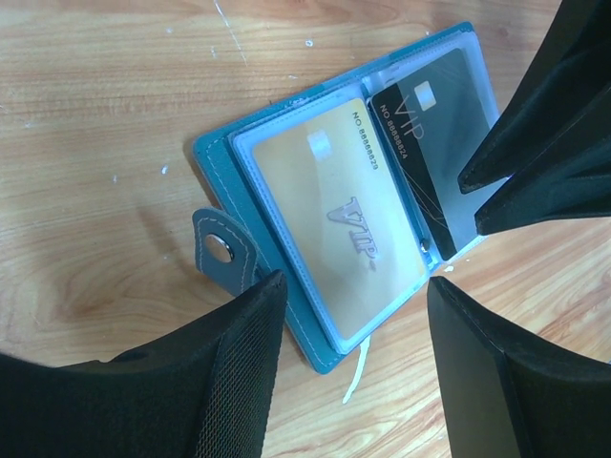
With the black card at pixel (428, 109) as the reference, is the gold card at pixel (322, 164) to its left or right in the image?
left
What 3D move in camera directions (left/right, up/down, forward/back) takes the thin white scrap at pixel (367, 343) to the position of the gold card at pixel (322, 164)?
left 1.8 cm / up 7.7 cm / back 3.2 cm
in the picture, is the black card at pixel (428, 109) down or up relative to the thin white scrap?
up
